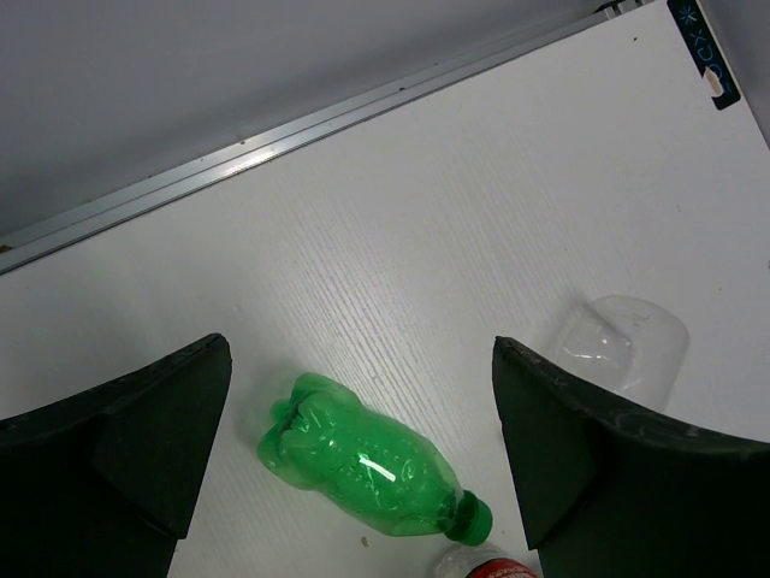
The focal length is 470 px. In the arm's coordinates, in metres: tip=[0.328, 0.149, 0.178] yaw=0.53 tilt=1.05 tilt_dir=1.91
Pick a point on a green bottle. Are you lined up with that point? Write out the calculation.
Green bottle: pixel (335, 448)
Spot straight below the gripper: (288, 353)
Offset right in the picture ≈ 0.018 m
Offset up in the picture ≈ -0.051 m
Picture right, in the arm's axes = (cos(yaw), sin(yaw)) = (cos(0.53), sin(0.53)) = (0.863, 0.506)
Picture up, in the arm's axes = (-sin(yaw), cos(yaw)) = (-0.506, 0.863)
Move = offset right × picture right + offset up × picture up = 0.018 × (0.863, 0.506) + (-0.051) × (-0.506, 0.863) = (0.041, -0.035) m
New position = tip + move = (0.328, 0.149) + (0.041, -0.035) = (0.369, 0.114) m
Distance to move = √(0.041² + (-0.035)²) = 0.054 m
Lined up (within 0.02 m)? 0.054 ≥ 0.02, so no
